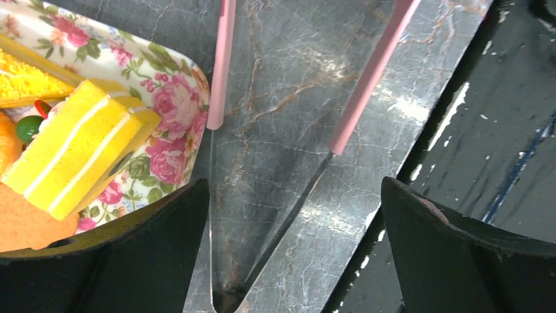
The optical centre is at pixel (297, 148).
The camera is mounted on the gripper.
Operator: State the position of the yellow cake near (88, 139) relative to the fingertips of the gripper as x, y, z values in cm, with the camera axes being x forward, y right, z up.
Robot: (-1.1, -9.5, 2.2)
